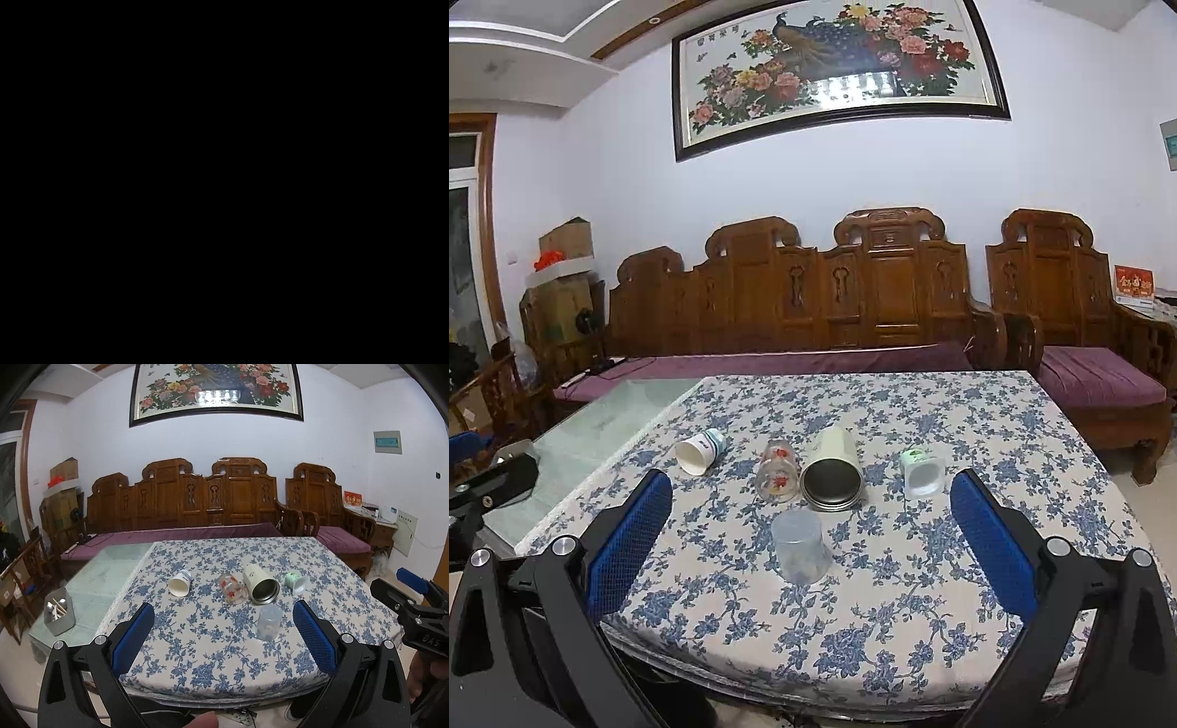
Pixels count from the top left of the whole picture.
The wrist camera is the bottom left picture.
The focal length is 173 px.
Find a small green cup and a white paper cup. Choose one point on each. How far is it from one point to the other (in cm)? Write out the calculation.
Small green cup: at (295, 582), depth ≈ 52.4 cm
White paper cup: at (180, 583), depth ≈ 53.2 cm
Difference in the image plane ≈ 37.1 cm
Depth difference = 53.2 − 52.4 = 0.8 cm
Straight-line distance = √(difference in the image plane² + depth difference²) = √(37.1² + 0.8²) = 37.1 cm
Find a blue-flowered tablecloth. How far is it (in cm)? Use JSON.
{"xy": [213, 652], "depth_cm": 35.7}
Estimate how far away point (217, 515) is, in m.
1.587
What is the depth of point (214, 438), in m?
1.377
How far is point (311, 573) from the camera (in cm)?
64.2
